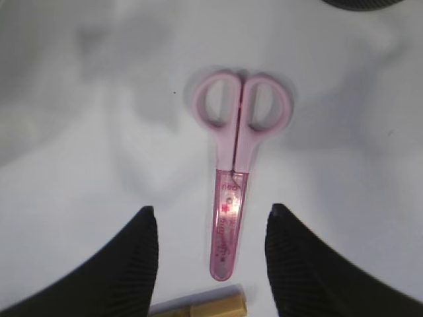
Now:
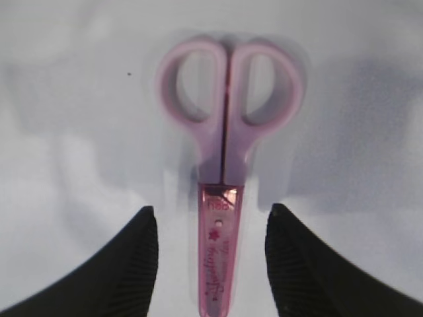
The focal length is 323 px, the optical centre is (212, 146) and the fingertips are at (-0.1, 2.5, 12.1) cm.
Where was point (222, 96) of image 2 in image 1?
[236, 110]
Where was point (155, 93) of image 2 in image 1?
[191, 107]
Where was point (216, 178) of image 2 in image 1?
[229, 167]
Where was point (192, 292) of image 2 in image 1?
[206, 254]
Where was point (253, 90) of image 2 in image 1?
[258, 106]
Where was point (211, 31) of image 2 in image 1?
[232, 67]
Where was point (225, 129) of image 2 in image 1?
[237, 132]
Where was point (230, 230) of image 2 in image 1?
[237, 206]
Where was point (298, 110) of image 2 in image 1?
[287, 122]
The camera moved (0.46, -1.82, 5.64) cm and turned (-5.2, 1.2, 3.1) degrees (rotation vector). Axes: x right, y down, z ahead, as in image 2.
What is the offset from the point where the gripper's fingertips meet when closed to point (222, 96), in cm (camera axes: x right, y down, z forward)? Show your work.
Same point in image 1: (236, 110)
Lens distortion: small
Without the rotation = (236, 110) rotated by (5.2, -1.2, -3.1) degrees = (227, 79)
Disparity in y = 79 - 96 = -17 px
Pixels from centre = 79 - 146 = -67 px
Depth = (focal length × move down - pixels from centre × move ahead) / disparity = (323 × (-1.82) - (-67) × 5.64) / (-17) = (-587.86 - (-377.88)) / (-17) = -209.98 / (-17) = 12.4 cm
Right of the camera = (x - centre x) × depth / focal length = (222 - 212) × 12.4 / 323 = 0.4 cm
Down from the camera = (y - centre y) × depth / focal length = (96 - 146) × 12.4 / 323 = -1.9 cm
Offset = (right, down, depth) - fingertips = (0.4, -1.9, 12.4) - (-0.1, 2.5, 12.1) = (0.5, -4.4, 0.3) cm
Between the fingers? no
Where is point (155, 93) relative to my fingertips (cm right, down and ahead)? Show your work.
Same point in image 1: (191, 107)
Lens distortion: small
Without the rotation = (191, 107) rotated by (5.2, -1.2, -3.1) degrees = (181, 78)
Disparity in x = 181 - 155 = 26 px
Pixels from centre = 181 - 212 = -31 px
Depth = (focal length × move right - pixels from centre × move ahead) / disparity = (323 × 0.46 - (-31) × 5.64) / 26 = (148.58 - (-174.84)) / 26 = 323.42 / 26 = 12.4 cm
Right of the camera = (x - centre x) × depth / focal length = (155 - 212) × 12.4 / 323 = -2.2 cm
Down from the camera = (y - centre y) × depth / focal length = (93 - 146) × 12.4 / 323 = -2.0 cm
Offset = (right, down, depth) - fingertips = (-2.2, -2.0, 12.4) - (-0.1, 2.5, 12.1) = (-2.1, -4.5, 0.3) cm
Between the fingers? no
